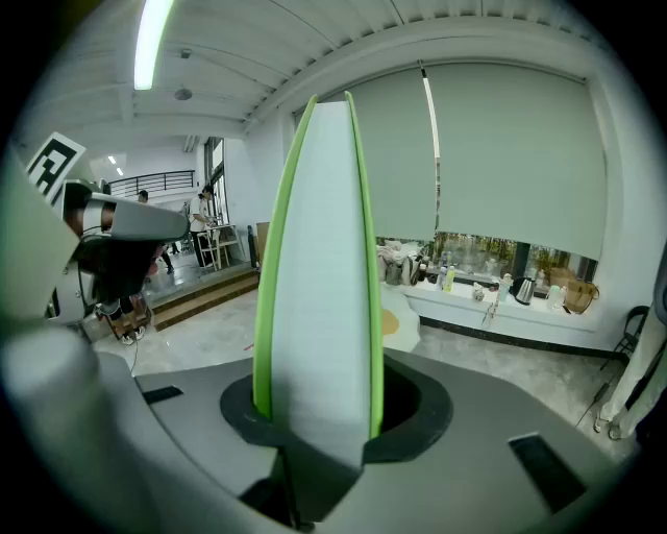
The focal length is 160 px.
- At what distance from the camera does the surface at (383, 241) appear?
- Roughly 195.5 cm
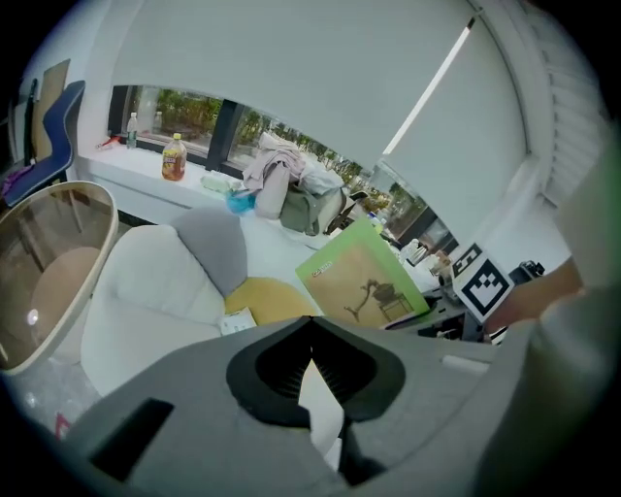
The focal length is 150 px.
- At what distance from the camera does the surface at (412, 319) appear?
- Roughly 18.1 cm
